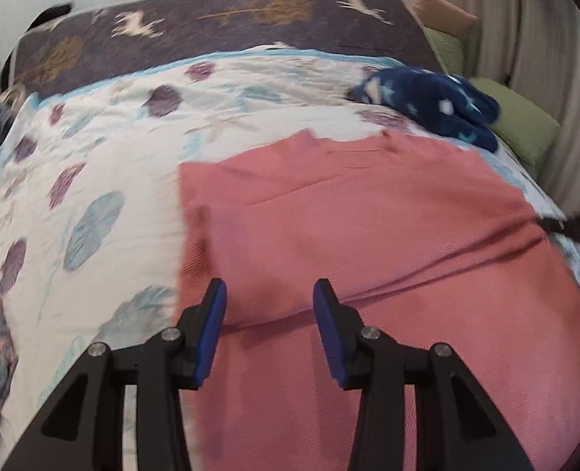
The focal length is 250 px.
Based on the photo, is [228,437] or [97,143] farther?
[97,143]

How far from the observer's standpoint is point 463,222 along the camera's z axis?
0.192 meters

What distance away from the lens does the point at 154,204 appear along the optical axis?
0.218 metres

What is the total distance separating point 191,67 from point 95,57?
489 mm

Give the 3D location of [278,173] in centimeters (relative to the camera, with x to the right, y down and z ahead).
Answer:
(-1.0, -5.7, 22.7)

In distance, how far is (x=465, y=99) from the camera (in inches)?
11.95

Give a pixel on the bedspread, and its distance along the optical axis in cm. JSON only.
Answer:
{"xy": [93, 160], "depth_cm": 33.0}

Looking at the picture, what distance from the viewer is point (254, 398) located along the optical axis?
0.105m

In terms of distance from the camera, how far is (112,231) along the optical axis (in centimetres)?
20.3

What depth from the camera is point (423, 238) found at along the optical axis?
0.178 metres

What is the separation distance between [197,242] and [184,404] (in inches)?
4.08

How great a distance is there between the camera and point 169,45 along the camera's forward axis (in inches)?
24.67

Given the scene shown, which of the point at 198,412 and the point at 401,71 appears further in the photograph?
the point at 401,71

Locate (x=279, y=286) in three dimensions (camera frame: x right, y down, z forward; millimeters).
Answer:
(-6, 29, 143)

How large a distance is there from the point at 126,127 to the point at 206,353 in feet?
2.060

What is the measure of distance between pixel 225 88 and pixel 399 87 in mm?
420

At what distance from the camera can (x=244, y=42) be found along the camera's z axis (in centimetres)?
66.8

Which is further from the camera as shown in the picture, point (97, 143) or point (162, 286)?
point (97, 143)
